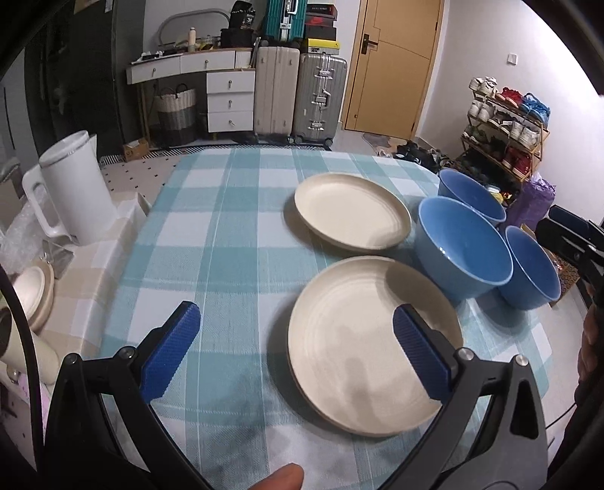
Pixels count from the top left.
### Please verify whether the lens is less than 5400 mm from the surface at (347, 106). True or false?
true

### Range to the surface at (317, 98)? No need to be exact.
approx. 1624 mm

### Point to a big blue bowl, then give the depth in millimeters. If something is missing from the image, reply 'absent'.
(462, 248), 334 mm

